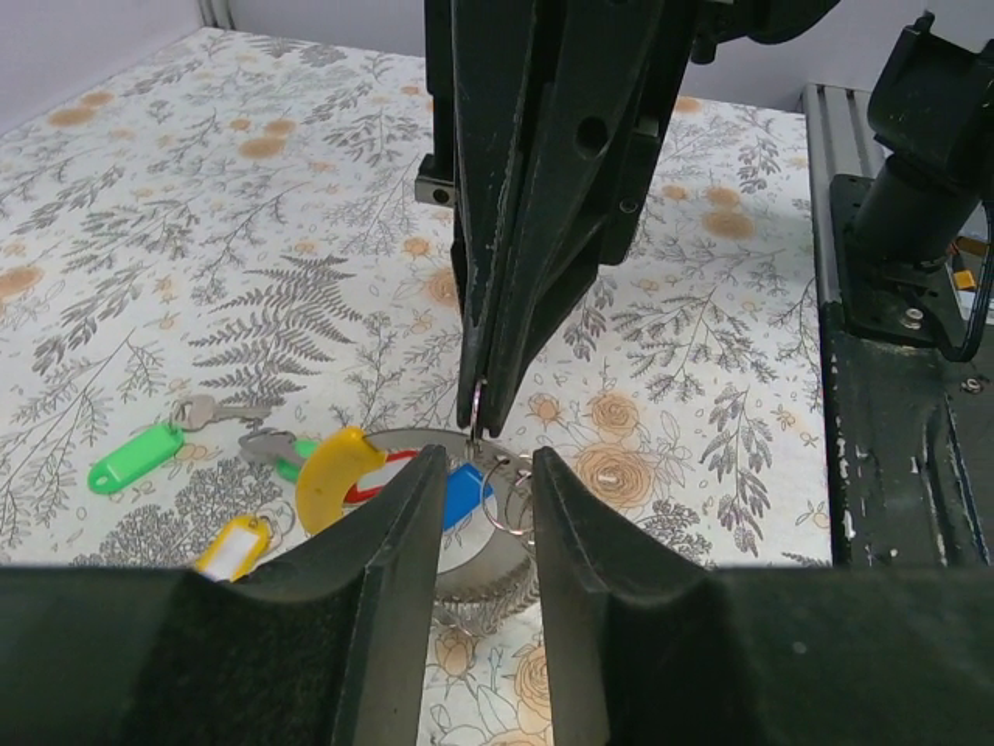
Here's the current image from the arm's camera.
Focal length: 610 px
- How much more forward travel do the fingers need to be level with the yellow tag @ (344, 459), in m? Reply in plain English.
- Something like 0.019 m.
- What side-to-side motion aligns the claw with the yellow tag @ (344, 459), in m? Reply in plain English.
- Roughly 0.044 m left for the yellow tag @ (344, 459).
